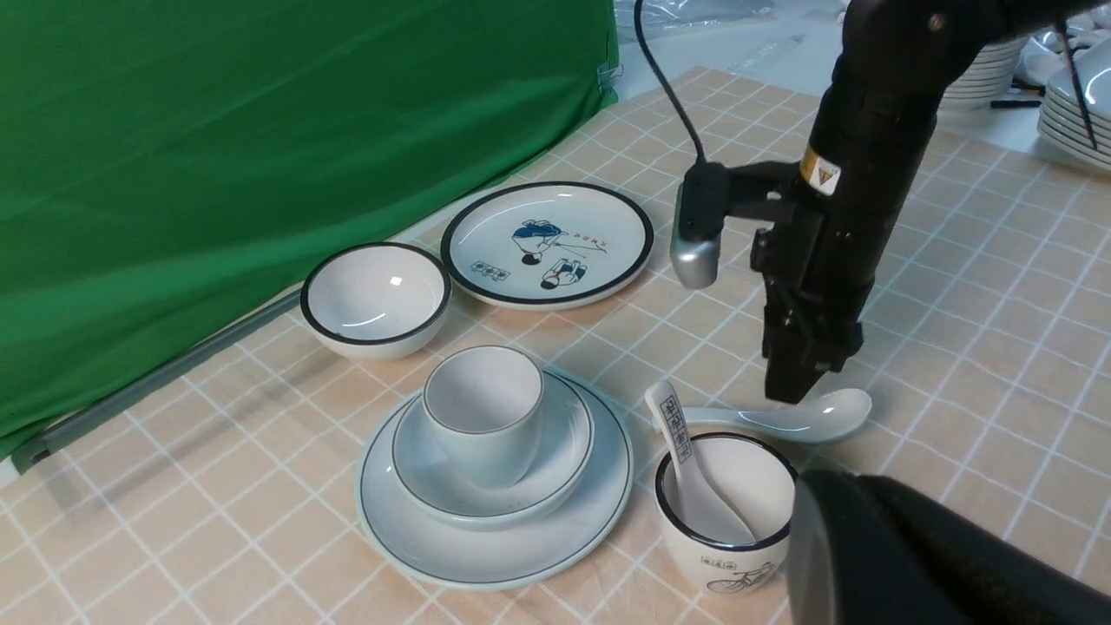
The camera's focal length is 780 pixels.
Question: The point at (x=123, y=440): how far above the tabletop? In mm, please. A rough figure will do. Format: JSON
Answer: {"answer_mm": 0}

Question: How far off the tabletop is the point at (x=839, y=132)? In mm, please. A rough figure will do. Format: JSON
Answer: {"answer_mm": 228}

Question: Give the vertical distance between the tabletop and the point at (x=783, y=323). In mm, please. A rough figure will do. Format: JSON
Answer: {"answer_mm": 111}

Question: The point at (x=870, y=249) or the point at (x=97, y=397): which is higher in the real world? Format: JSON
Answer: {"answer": "point at (x=870, y=249)"}

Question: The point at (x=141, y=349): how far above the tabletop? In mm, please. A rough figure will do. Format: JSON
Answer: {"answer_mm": 18}

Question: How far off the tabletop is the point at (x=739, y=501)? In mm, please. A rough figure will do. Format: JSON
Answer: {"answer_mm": 40}

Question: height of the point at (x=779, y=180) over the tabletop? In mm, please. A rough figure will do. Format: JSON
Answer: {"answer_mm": 187}

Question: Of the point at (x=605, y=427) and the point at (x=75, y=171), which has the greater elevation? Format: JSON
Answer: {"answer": "point at (x=75, y=171)"}

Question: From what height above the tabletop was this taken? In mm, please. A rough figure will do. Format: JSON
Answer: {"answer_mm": 422}

